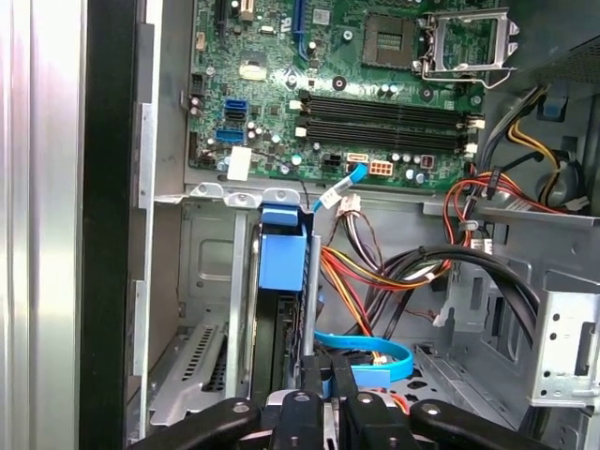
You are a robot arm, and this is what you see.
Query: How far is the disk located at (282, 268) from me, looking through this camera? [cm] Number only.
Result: 17.8
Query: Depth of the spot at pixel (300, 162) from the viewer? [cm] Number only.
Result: 30.9
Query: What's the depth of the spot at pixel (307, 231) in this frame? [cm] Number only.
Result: 18.7
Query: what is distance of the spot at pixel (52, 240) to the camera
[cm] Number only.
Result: 32.4
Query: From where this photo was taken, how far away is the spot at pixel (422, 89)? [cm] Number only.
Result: 31.3
